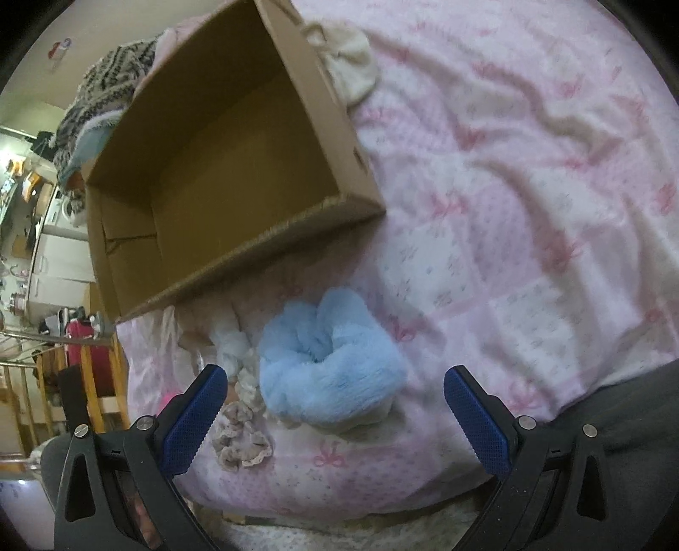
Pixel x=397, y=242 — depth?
Roughly 16.2 cm.
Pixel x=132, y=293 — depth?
Roughly 23.3 cm.
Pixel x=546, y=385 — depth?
Roughly 10.5 cm.
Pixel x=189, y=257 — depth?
Roughly 25.8 cm.
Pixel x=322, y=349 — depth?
Roughly 14.2 cm.
